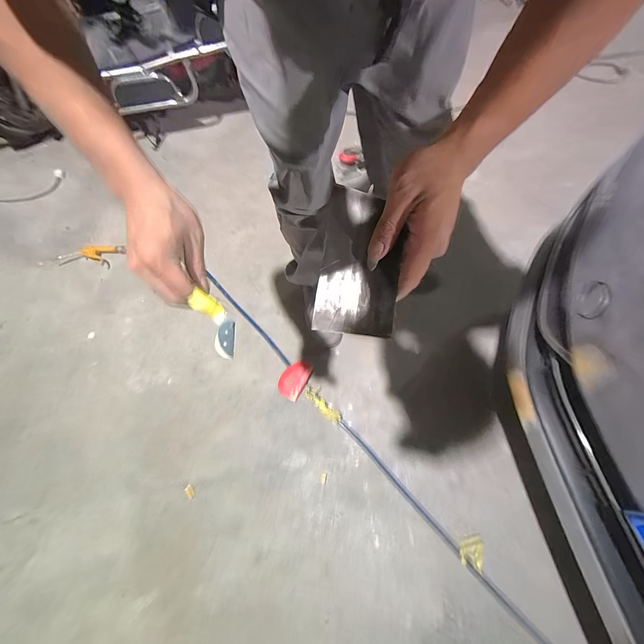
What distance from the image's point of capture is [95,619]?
62.5 centimetres

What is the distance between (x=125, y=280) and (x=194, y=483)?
0.712 m

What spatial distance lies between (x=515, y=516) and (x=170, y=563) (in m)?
0.813

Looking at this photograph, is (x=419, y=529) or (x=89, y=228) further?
(x=89, y=228)

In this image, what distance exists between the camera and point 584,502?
0.481 m

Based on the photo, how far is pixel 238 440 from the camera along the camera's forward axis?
2.587 feet

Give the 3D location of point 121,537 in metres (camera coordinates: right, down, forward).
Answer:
(-0.478, 0.513, 0.697)

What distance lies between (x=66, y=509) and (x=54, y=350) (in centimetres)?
48.2

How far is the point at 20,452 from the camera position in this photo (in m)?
0.782

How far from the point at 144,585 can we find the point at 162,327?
649 millimetres

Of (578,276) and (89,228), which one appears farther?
(89,228)

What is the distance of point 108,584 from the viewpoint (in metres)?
0.655

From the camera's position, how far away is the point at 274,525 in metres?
0.704

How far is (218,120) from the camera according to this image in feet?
4.641

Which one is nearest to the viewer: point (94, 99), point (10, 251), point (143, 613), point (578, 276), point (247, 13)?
point (94, 99)

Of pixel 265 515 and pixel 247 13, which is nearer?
pixel 247 13

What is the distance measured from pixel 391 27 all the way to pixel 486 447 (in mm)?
889

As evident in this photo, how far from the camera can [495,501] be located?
711mm

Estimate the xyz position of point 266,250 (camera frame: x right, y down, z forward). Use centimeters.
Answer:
(-20.4, -26.6, 108.0)

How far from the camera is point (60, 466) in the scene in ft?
2.491

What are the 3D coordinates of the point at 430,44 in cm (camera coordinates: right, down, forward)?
(16.1, -41.0, 43.3)

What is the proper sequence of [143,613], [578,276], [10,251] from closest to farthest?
[578,276] < [143,613] < [10,251]

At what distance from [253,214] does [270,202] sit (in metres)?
0.094
